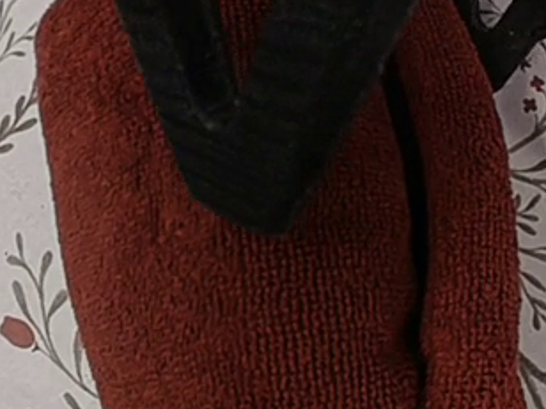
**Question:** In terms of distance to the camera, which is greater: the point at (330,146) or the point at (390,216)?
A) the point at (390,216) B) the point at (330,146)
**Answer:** A)

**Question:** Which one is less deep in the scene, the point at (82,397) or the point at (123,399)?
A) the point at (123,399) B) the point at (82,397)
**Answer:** A)

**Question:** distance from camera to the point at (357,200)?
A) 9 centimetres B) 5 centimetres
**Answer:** A)

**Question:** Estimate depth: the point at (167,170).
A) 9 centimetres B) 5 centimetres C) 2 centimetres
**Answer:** A)

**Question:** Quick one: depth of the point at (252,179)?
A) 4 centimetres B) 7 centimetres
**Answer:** B)

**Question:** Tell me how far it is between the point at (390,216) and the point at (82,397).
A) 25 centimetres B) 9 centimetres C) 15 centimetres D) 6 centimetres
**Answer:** B)

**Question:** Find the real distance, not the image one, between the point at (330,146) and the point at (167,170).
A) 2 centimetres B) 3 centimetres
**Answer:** B)

